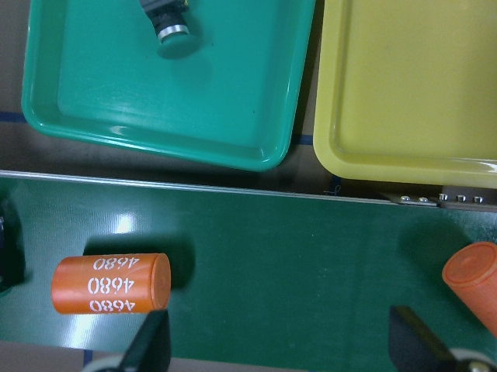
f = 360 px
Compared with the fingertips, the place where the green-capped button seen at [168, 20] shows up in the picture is higher.
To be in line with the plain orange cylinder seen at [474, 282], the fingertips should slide 0.142 m to the right.
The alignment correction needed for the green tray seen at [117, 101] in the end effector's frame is 0.142 m to the left and 0.119 m up.
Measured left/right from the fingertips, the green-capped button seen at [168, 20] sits 0.083 m to the left.
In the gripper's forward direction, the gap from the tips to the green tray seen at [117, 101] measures 0.205 m.
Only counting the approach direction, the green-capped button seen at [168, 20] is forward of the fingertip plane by 0.173 m.
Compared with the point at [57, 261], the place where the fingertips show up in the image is lower.
